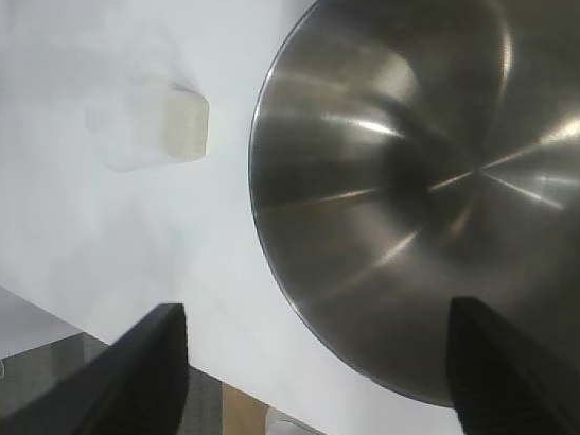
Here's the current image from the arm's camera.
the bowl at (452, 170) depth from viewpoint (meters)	0.268
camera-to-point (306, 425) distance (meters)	0.357
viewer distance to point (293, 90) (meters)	0.275
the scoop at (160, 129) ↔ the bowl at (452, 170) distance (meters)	0.225
